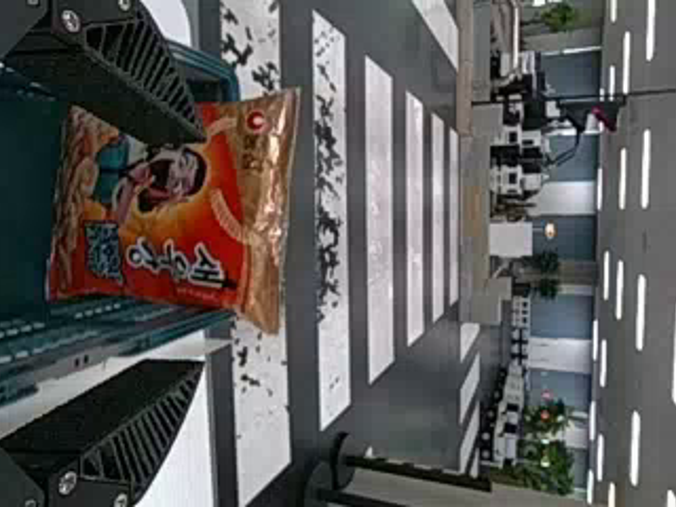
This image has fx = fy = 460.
As for the spot at 584,53 and the spot at 457,243, the farther away is the spot at 584,53.
The range from the camera to the spot at 203,30 is 164 cm.
In this image, the depth of the spot at 324,197 is roughly 252 cm.
The range from the camera to the spot at 334,94 is 262 cm.
When the spot at 601,39 and the spot at 391,279 are compared by distance to the camera, the closer is the spot at 391,279.
